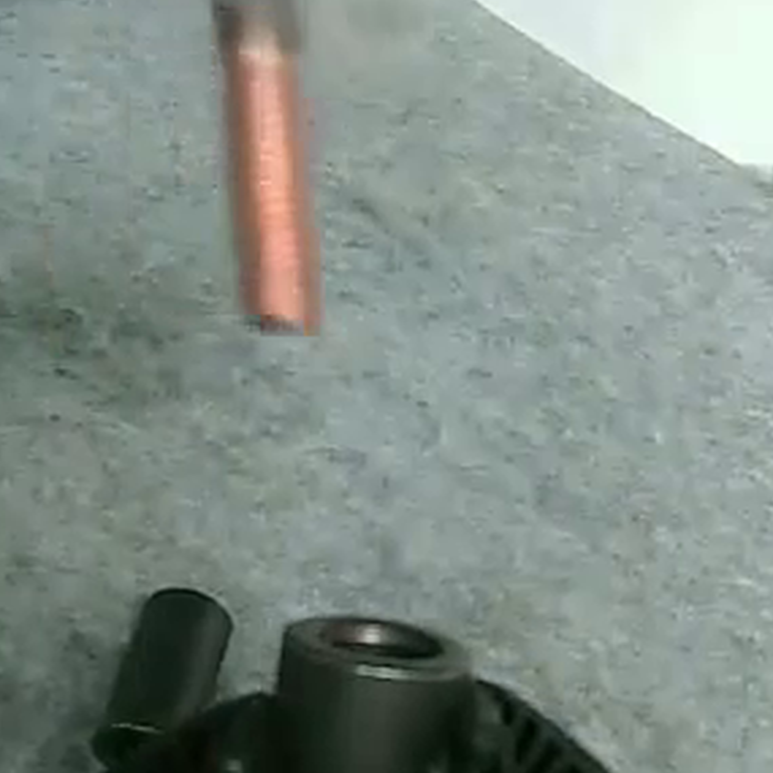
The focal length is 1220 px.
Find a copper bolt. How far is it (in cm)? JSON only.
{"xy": [256, 33], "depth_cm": 13.0}
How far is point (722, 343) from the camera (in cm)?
37.2
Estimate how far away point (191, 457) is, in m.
0.275
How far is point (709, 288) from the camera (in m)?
0.394
